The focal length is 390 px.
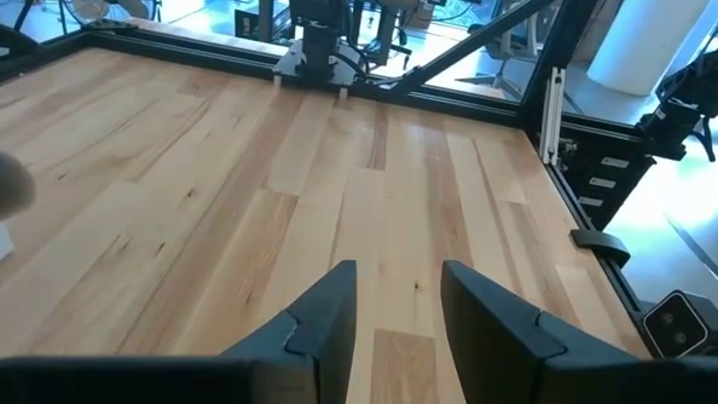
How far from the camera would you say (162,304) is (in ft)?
0.942

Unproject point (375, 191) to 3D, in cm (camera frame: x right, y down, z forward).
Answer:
(1.9, -1.1, 44.6)

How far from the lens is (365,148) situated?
526mm

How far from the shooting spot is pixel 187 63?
662 millimetres

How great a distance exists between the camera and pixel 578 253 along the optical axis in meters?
0.413

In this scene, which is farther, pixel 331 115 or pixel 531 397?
pixel 331 115

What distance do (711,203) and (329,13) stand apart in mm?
3246

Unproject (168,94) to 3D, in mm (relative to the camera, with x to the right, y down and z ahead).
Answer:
(-269, -151, 561)

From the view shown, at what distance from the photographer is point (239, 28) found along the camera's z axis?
8.319 feet

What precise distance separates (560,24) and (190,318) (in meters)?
0.631

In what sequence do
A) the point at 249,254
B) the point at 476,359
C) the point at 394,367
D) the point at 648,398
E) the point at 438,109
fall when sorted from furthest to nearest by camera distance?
1. the point at 438,109
2. the point at 249,254
3. the point at 394,367
4. the point at 476,359
5. the point at 648,398

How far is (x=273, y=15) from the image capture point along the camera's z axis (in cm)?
201.4

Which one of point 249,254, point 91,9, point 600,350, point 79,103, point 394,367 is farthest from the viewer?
point 91,9

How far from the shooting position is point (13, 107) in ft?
1.539

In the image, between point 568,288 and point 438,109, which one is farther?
point 438,109

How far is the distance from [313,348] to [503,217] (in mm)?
424

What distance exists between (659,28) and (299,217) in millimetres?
4448

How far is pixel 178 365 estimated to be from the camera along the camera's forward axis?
0.112 ft

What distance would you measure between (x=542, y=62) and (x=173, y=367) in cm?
70.0

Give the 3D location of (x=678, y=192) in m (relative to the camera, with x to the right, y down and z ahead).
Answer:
(2.270, -0.065, 2.688)

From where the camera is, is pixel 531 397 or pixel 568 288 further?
pixel 568 288

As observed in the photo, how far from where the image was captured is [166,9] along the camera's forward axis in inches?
138.55

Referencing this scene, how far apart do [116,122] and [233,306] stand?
32.1 cm
